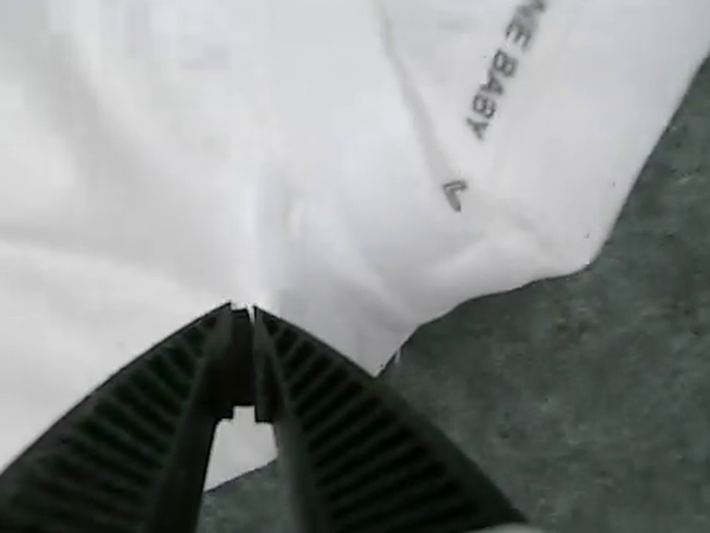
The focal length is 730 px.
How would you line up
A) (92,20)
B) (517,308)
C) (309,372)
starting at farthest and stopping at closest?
(517,308), (92,20), (309,372)

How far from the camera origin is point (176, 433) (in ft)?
0.321

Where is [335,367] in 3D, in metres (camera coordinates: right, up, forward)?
(-0.003, -0.015, 0.112)

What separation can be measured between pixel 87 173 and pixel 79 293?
27mm

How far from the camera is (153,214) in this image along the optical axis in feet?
0.481

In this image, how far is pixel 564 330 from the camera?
6.22 inches

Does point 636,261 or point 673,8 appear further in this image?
point 636,261

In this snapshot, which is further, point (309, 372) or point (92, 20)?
point (92, 20)

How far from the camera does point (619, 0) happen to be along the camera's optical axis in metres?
0.130

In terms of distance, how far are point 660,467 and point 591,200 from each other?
0.072 m

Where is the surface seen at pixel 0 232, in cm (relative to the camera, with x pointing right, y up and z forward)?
(-7.3, 0.7, 14.6)

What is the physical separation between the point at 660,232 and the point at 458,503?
0.275 ft

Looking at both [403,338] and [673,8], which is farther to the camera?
[403,338]

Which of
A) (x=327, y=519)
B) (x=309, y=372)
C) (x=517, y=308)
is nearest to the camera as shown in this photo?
(x=327, y=519)

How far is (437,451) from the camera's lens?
0.321ft

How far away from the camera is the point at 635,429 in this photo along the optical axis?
0.564 ft

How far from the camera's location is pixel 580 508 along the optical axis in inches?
7.16

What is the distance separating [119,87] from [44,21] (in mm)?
18

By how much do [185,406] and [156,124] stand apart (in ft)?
0.206

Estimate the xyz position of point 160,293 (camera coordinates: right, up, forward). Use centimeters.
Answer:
(-4.1, -0.6, 15.3)

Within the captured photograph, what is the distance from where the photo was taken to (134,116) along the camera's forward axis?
5.49 inches

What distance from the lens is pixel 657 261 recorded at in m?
0.152

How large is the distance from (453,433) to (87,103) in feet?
0.346
